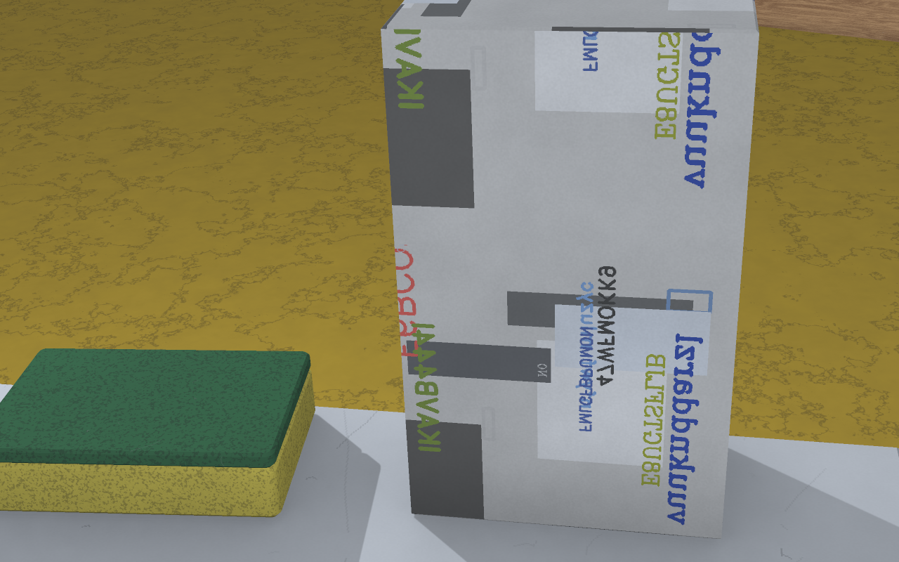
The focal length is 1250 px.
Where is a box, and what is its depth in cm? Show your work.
Pixel: (569, 254)
Opposite edges: (396, 269), (741, 269)
Span in the image = 741 - 396 = 345 px
Real span ≈ 10.4 cm
Depth = focal length · real span / span in the image = 1250 · 10.4 / 345 = 37.7 cm
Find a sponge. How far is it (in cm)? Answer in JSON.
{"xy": [155, 431], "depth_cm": 43.3}
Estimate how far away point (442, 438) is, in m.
0.41
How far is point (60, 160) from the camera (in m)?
2.81
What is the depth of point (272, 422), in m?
0.44
